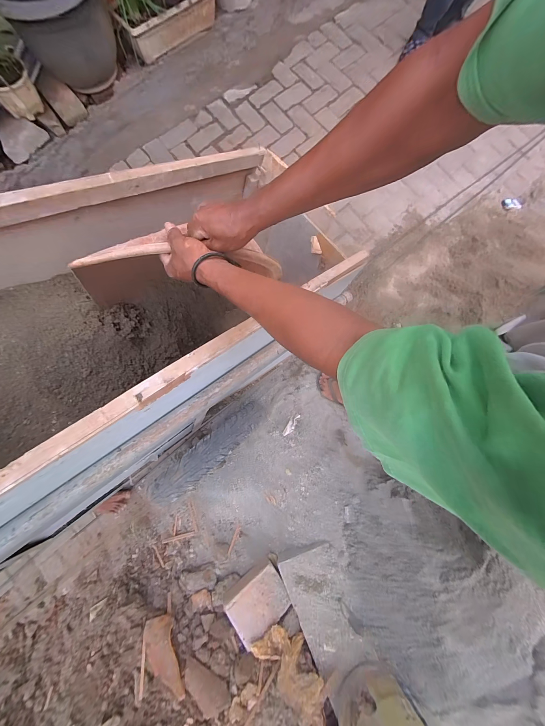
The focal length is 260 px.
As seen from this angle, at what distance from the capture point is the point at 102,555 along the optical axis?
1066mm

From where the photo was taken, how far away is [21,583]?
41.21 inches

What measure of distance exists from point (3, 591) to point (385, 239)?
2265mm

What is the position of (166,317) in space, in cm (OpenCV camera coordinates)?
(-30.2, -13.0, 73.8)

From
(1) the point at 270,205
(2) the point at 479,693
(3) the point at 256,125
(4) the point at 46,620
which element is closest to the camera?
(1) the point at 270,205

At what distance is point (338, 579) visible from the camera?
2.793 ft

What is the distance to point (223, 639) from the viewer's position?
0.84 m

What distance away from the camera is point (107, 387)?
2.154ft

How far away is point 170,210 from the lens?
30.17 inches

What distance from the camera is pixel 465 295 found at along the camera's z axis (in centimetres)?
121.1

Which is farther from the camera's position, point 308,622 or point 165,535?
point 165,535

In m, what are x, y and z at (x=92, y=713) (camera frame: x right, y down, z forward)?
(-0.567, 1.103, 0.816)

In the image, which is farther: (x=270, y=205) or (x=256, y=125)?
(x=256, y=125)

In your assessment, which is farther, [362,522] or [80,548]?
[80,548]

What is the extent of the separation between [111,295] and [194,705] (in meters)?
1.21

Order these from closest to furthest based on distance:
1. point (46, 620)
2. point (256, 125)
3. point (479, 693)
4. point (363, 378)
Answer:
point (363, 378)
point (479, 693)
point (46, 620)
point (256, 125)

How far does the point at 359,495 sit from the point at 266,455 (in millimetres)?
393

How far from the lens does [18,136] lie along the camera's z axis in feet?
3.57

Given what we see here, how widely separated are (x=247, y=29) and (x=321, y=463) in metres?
2.15

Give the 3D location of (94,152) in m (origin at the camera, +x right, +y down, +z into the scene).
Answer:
(-0.857, -1.016, 1.250)

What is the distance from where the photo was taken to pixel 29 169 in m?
1.16

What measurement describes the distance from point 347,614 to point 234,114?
2.23m

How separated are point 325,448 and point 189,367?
75.1 cm
